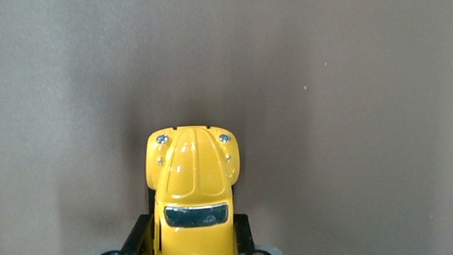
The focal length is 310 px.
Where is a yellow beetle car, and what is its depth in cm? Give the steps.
Location: (192, 162)
Edge pixels: (154, 213), (232, 213)
Apparent size = 232 − 154 = 78 px
Actual size ≈ 3.4 cm
Depth = focal length × actual size ÷ apparent size = 310 × 3.4 ÷ 78 = 13.5 cm
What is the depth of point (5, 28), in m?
0.144
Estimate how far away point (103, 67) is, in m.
0.155
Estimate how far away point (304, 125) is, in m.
0.180
